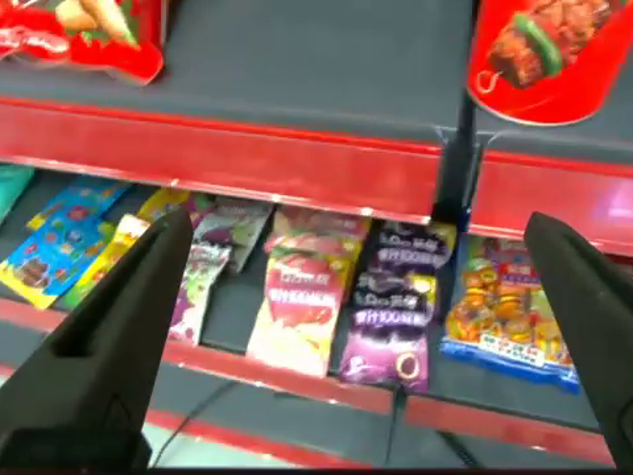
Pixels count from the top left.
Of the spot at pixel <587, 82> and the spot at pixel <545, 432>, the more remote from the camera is the spot at pixel <545, 432>.
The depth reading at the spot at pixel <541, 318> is fifty-two centimetres.
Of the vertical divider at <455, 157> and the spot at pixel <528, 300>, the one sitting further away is the spot at pixel <528, 300>.
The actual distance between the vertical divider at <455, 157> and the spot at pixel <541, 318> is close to forty-one centimetres.
